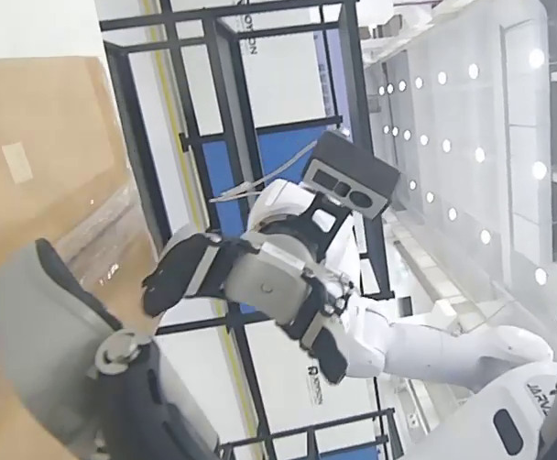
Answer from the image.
Please tell me the depth of point (361, 166) as seen from the camera.
0.31 metres

Please determine how far apart point (361, 166) and point (170, 458) are.
0.26 metres

Tell me if point (440, 98) is farther away than point (224, 213).
yep

i need the depth for point (201, 166)
3.37 metres

So how far away from us is point (256, 68) in this picture?
3.13 metres

What is the distance between the camera and point (277, 229)?
0.39 metres

If I'm looking through this camera, how far away is point (170, 458)?
0.07 metres

